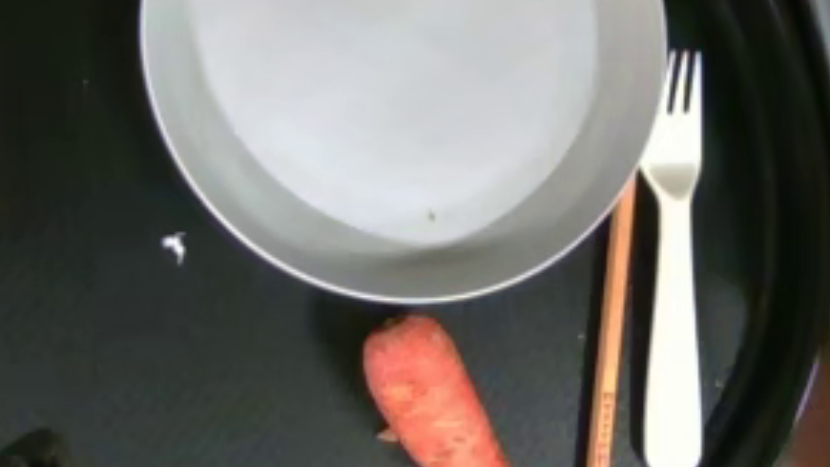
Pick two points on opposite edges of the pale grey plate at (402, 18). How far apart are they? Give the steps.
Physical size ≈ 18.8 cm
Edge pixels: (141, 37), (665, 37)
Size in pixels = 665 − 141 = 524 px
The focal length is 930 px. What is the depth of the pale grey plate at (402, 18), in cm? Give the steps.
Distance from the camera = focal length × physical size / size in pixels = 930 × 18.8 / 524 = 33.4 cm
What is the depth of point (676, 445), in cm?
35.1
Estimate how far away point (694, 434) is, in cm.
35.3
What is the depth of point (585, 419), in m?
0.350
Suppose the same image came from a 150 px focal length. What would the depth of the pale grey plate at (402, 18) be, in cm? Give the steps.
Distance from the camera = focal length × physical size / size in pixels = 150 × 18.8 / 524 = 5.4 cm
